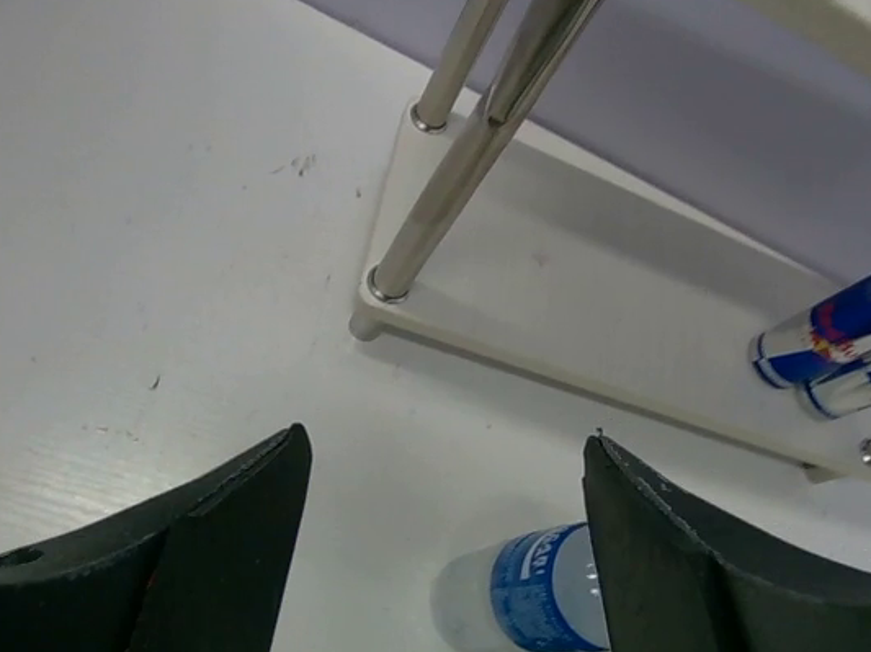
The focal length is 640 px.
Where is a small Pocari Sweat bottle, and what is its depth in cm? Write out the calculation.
Pixel: (525, 592)
Opposite edges: (506, 543), (524, 650)
Apparent span = sqrt((524 - 506)^2 + (650 - 543)^2) = 109 px
Real span: about 5.5 cm
Distance = focal length * real span / apparent span = 640 * 5.5 / 109 = 32.3 cm
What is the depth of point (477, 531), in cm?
46.4
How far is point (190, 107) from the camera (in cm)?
49.6
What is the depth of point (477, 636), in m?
0.38
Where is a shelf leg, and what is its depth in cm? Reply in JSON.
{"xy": [561, 8], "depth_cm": 23.8}
